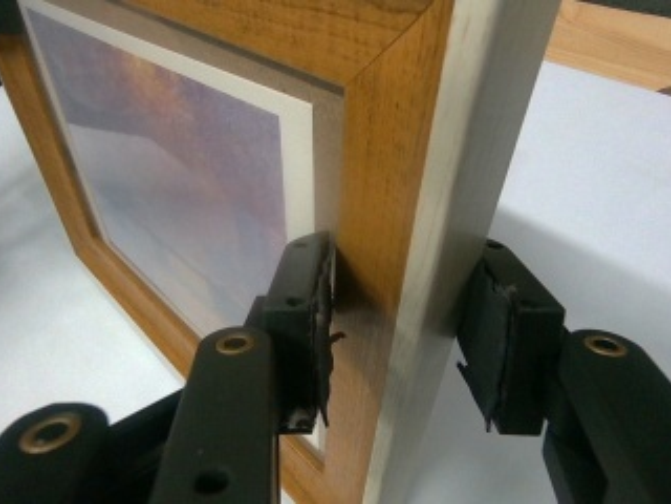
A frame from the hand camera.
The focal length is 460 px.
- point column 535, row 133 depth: 273 mm
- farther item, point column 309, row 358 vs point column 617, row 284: point column 617, row 284
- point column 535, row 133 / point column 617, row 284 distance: 108 mm
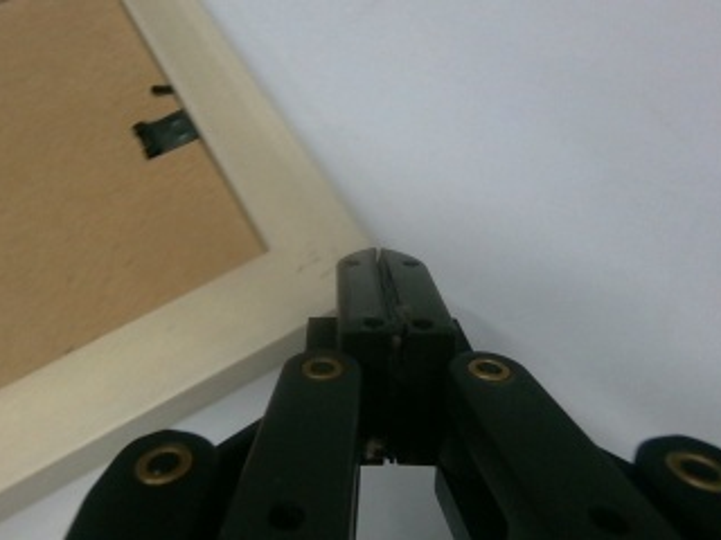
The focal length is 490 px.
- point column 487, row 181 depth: 162 mm
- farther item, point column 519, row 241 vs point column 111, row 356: point column 519, row 241
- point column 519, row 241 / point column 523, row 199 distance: 16 mm
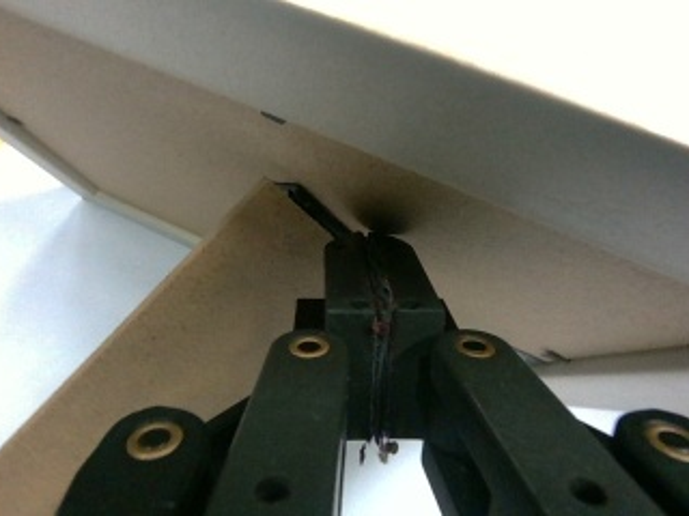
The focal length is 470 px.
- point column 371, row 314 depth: 82 mm
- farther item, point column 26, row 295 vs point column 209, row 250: point column 26, row 295
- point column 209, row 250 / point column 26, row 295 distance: 162 mm
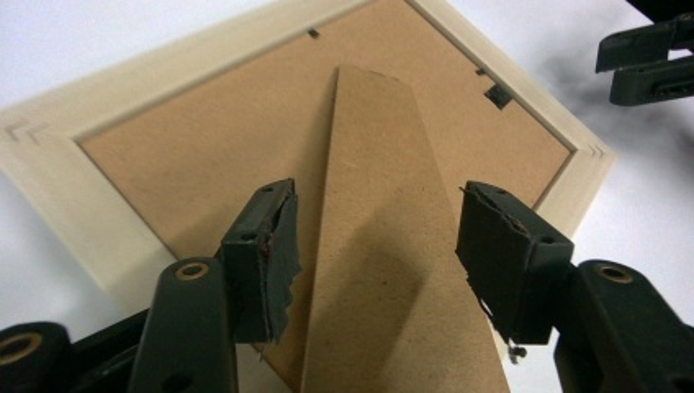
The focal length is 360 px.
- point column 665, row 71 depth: 199 mm
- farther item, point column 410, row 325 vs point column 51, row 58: point column 51, row 58
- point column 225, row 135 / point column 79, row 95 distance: 61 mm
